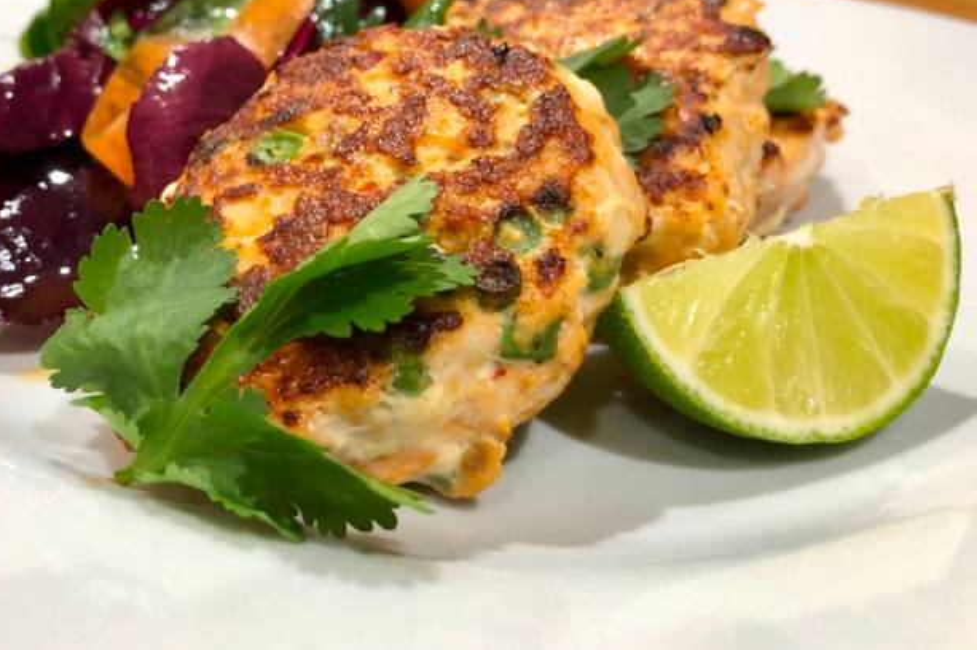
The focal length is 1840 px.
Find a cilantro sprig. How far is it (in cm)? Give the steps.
Location: (214, 405)
Opposite edges: (58, 386), (472, 281)
Size in the image = √((472 − 58)² + (386 − 281)²) = 427 px
Physical size ≈ 5.7 cm
Depth = focal length × physical size / size in the image = 1840 × 5.7 / 427 = 24.6 cm
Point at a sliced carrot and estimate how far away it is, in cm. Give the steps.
Location: (120, 105)
Opposite edges: (101, 163), (152, 35)
Size in the image = √((152 − 101)² + (163 − 35)²) = 138 px
Physical size ≈ 2.6 cm
Depth = focal length × physical size / size in the image = 1840 × 2.6 / 138 = 34.7 cm
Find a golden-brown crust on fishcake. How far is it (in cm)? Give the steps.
Location: (482, 184)
Opposite edges: (415, 31), (440, 489)
Size in the image = √((440 − 415)² + (489 − 31)²) = 459 px
Physical size ≈ 6.6 cm
Depth = focal length × physical size / size in the image = 1840 × 6.6 / 459 = 26.5 cm
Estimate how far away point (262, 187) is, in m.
0.28
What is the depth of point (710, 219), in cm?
29.5
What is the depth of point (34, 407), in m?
0.28
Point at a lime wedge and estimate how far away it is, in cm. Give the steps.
Location: (800, 322)
Opposite edges: (631, 370), (957, 281)
Size in the image = √((957 − 631)² + (370 − 281)²) = 338 px
Physical size ≈ 5.0 cm
Depth = focal length × physical size / size in the image = 1840 × 5.0 / 338 = 27.2 cm
